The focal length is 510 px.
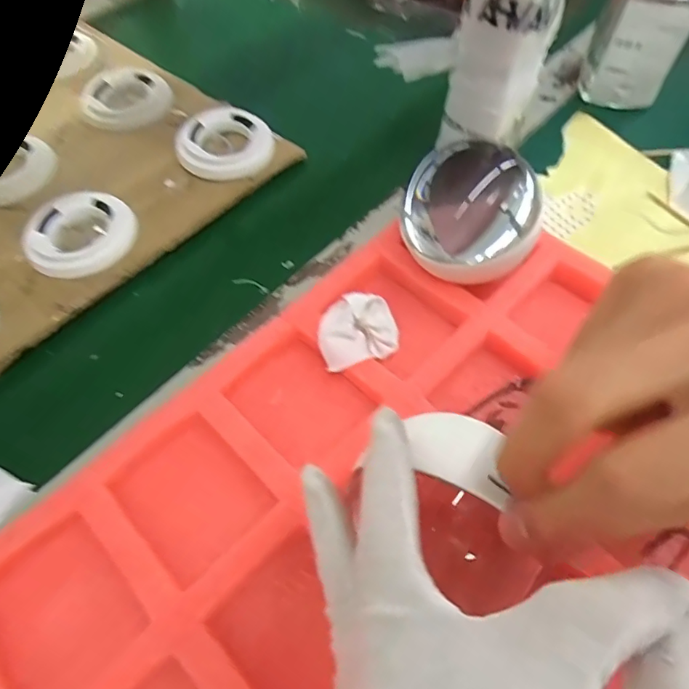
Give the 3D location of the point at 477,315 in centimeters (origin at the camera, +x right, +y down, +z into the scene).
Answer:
(7.4, -1.6, 28.2)

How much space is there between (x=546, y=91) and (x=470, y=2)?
0.164m

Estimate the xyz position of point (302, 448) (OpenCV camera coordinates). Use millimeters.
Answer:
(-21, 51, 253)

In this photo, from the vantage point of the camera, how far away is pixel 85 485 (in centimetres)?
24.3

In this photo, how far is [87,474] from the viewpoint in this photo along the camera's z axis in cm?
24.7

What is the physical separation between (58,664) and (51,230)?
0.881 feet

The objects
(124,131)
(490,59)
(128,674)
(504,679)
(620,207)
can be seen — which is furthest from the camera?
(124,131)

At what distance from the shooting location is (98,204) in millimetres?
355

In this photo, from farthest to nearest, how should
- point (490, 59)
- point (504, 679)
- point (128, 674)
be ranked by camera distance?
point (490, 59) > point (128, 674) > point (504, 679)

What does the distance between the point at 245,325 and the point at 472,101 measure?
219mm

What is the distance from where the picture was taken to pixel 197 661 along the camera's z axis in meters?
0.202

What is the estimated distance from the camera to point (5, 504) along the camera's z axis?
25.9 cm

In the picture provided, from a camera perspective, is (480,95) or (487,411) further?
(480,95)

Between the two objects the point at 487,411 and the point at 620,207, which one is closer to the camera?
the point at 487,411

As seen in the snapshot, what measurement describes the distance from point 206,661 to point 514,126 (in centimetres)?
36.9

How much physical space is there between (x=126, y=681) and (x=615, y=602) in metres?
0.180

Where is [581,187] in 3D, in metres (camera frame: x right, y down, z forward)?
(0.172, -0.114, 0.371)

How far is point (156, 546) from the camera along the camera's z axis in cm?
22.7

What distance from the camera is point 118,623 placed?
20.8cm

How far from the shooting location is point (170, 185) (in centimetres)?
37.8

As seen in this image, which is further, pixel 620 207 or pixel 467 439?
pixel 620 207

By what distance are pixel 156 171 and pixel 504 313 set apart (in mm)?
276

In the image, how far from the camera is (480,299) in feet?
0.942
